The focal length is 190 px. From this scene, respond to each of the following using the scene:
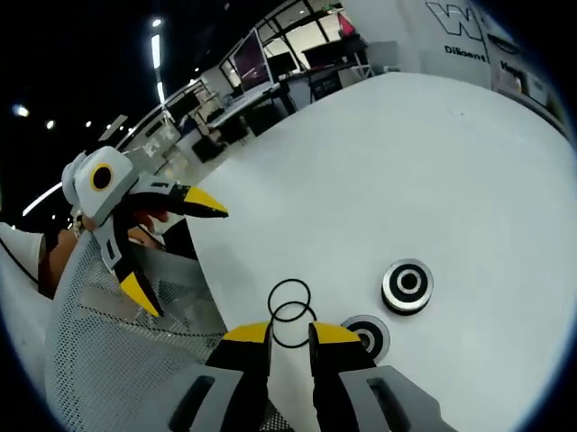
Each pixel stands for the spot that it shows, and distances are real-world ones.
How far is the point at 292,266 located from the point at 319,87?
211.3cm

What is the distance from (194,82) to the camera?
333.3cm

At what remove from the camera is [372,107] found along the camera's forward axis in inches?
14.70

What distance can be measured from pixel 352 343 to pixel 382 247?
0.11 m

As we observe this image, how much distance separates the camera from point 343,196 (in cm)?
22.6

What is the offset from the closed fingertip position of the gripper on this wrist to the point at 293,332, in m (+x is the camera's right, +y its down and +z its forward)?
(-0.002, 0.028, 0.024)

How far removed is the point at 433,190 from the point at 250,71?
2.444 feet

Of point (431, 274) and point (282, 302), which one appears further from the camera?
point (282, 302)

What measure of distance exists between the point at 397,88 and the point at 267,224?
0.64 metres

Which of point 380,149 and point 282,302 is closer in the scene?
point 282,302

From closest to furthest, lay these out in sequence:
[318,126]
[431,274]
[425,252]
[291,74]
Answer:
[431,274], [425,252], [318,126], [291,74]

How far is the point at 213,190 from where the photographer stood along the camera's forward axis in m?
0.41

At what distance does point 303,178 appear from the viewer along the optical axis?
0.28 metres

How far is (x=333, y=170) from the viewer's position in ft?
0.88

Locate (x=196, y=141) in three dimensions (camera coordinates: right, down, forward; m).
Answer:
(-1.718, -1.619, 2.919)

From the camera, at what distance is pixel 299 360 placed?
0.430 ft

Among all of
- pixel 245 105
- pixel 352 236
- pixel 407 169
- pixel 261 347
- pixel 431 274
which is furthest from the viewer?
pixel 245 105

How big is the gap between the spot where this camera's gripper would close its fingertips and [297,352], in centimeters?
4.3

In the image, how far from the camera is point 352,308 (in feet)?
0.47

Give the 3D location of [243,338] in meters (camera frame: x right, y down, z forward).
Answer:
(-0.024, 0.056, 0.084)

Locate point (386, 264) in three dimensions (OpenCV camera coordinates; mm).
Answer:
(85, 31, 153)

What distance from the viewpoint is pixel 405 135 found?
0.836 ft

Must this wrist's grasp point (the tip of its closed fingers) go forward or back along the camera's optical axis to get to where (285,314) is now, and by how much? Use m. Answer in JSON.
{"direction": "forward", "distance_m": 0.038}

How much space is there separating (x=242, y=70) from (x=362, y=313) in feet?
2.94

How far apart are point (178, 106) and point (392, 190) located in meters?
3.64

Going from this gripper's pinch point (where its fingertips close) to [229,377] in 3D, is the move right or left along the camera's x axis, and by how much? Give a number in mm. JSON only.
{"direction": "left", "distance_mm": 27}

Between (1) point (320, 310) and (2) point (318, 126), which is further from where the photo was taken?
(2) point (318, 126)
